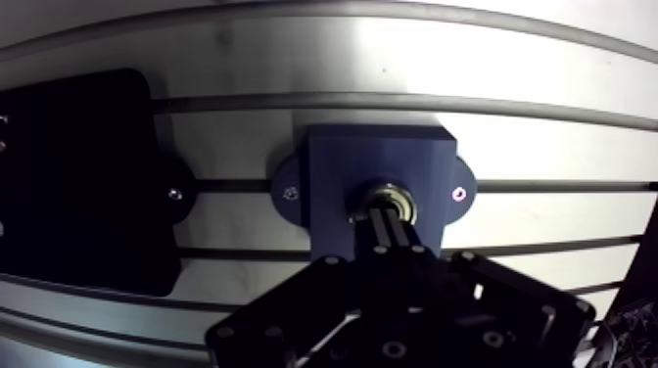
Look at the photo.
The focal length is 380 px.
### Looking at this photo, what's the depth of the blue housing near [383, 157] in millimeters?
183 millimetres

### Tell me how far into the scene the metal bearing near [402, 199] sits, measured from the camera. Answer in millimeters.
183 millimetres

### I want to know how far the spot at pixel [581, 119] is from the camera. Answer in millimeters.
197 millimetres

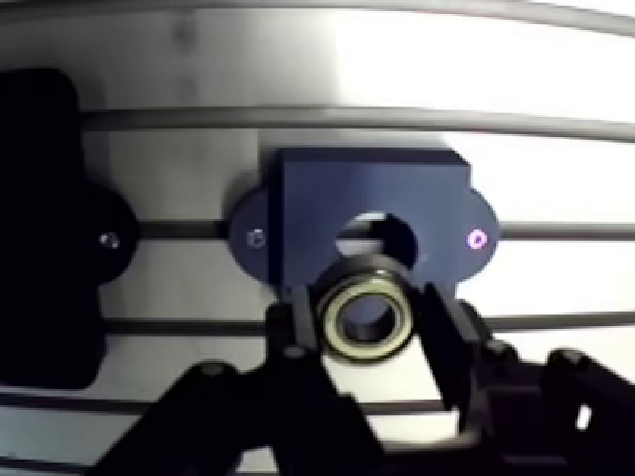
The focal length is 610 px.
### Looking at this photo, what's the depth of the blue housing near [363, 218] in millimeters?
261 millimetres

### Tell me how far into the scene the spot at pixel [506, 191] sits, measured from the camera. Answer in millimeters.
265 millimetres

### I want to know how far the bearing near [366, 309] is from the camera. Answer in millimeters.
185 millimetres

